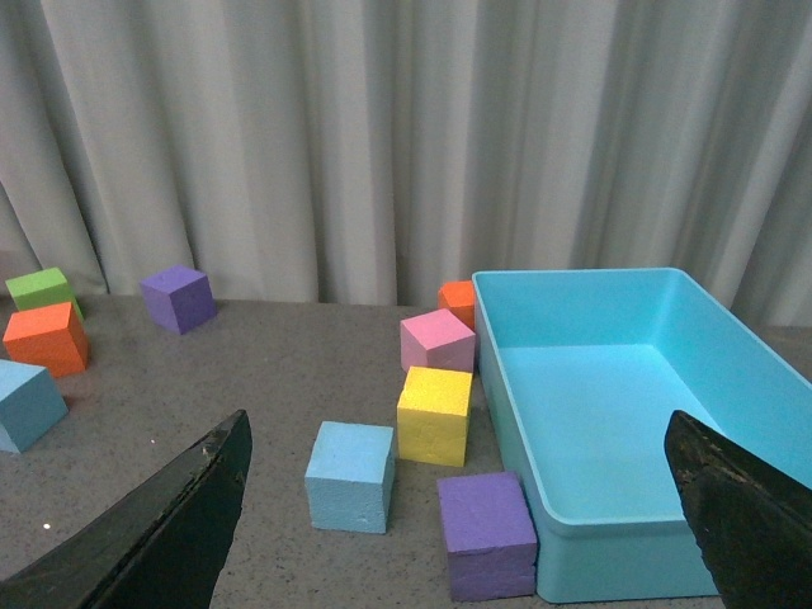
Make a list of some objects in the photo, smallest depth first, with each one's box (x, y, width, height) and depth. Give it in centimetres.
1. purple cube: [438, 472, 100, 129]; 31.9 cm
2. light blue cube: [306, 421, 89, 112]; 38.0 cm
3. yellow cube: [397, 367, 75, 100]; 43.0 cm
4. light blue cube: [0, 360, 67, 93]; 47.3 cm
5. pink cube: [401, 308, 75, 64]; 51.8 cm
6. orange cube: [3, 302, 86, 75]; 54.9 cm
7. blue plastic bin: [473, 269, 339, 334]; 56.4 cm
8. orange cube: [438, 280, 37, 50]; 59.9 cm
9. purple cube: [141, 265, 76, 70]; 62.3 cm
10. green cube: [6, 268, 78, 50]; 63.3 cm

